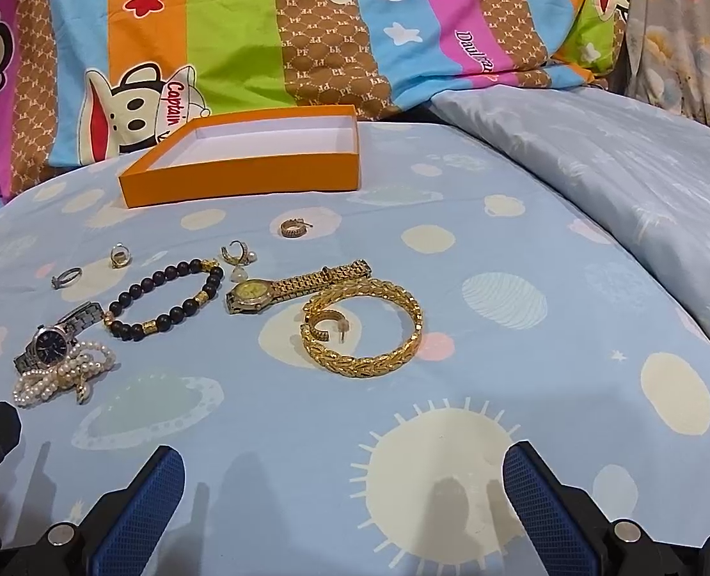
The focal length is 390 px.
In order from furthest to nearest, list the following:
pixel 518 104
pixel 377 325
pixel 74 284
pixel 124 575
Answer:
pixel 518 104 → pixel 74 284 → pixel 377 325 → pixel 124 575

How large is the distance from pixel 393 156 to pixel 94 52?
0.51 meters

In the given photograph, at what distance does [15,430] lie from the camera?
0.11 meters

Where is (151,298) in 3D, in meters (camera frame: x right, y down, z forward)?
(-0.116, 0.004, 0.207)

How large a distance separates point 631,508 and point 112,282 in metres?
0.30

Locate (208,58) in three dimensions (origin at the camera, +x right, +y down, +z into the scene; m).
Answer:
(-0.219, -0.362, 0.510)

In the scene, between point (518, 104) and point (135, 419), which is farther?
point (518, 104)

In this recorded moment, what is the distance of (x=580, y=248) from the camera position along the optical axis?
0.823 feet

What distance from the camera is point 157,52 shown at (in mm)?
489

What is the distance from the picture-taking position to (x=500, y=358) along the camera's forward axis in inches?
6.69

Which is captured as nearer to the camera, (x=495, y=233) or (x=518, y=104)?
(x=495, y=233)

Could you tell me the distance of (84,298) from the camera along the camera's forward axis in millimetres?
210

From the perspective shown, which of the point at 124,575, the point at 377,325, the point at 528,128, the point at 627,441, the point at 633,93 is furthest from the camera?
the point at 633,93

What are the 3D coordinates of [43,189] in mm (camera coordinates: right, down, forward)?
(-407, -148, 397)

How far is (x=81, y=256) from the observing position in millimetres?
251

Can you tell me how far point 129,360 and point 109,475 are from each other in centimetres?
6.3

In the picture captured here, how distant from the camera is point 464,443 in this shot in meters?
0.14

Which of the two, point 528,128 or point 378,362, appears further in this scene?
point 528,128

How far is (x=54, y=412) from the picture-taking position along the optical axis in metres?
0.14

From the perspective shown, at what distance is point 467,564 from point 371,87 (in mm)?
558

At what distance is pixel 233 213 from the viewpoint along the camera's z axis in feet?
0.93

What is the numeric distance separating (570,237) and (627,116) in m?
0.57
